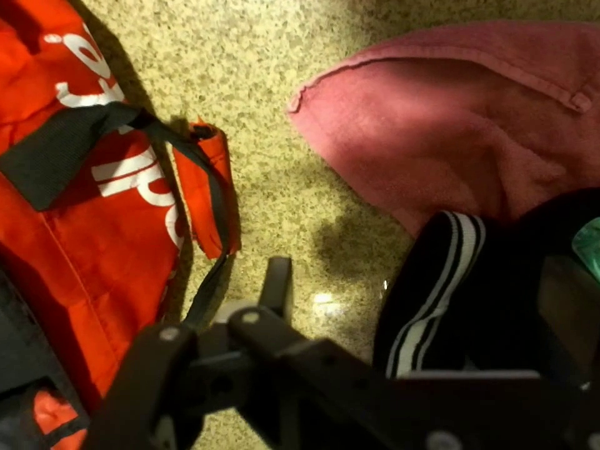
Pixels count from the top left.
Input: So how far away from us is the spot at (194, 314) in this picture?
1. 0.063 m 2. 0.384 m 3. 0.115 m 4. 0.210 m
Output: 2
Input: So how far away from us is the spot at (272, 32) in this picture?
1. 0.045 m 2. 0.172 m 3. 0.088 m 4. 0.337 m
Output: 4
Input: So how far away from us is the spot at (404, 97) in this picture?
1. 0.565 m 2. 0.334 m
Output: 2
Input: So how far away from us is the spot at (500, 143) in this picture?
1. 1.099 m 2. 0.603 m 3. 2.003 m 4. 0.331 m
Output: 4
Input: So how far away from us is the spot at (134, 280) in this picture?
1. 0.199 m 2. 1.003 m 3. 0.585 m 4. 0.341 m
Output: 4
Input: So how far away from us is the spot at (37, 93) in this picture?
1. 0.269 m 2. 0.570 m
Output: 1
